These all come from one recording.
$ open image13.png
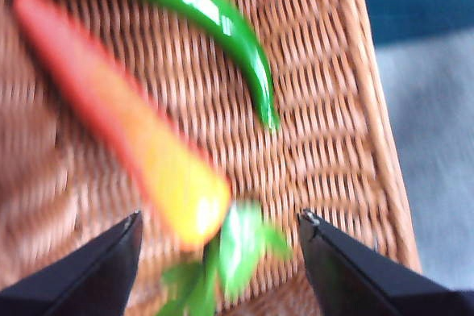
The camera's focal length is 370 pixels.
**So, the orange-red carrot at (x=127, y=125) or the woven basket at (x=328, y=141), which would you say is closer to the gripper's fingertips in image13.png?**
The orange-red carrot.

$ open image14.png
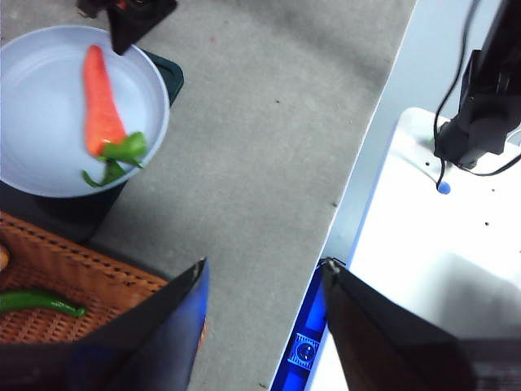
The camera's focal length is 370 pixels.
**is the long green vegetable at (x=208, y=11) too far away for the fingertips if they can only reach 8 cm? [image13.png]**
Yes.

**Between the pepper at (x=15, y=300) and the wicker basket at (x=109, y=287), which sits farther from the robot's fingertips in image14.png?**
The pepper.

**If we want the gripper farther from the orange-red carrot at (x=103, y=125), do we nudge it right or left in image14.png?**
Right.

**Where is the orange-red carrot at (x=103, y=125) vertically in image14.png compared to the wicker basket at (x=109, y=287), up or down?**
Up.

